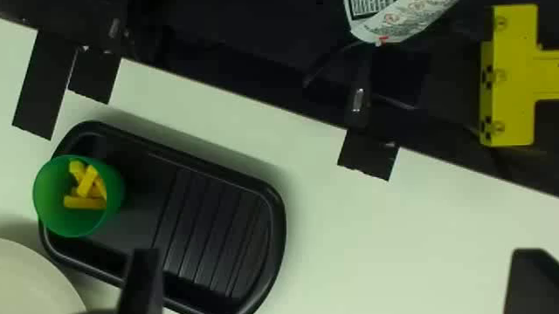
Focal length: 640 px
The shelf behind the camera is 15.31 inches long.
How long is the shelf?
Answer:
The shelf is 15.31 inches long.
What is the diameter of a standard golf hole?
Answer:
4.25 inches (about 108 mm).
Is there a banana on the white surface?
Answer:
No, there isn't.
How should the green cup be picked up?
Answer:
Keep it upright to avoid spills.
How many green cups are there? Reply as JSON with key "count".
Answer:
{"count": 1}
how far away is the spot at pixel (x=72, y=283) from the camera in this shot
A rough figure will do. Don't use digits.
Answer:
six hundred sixty-two millimetres
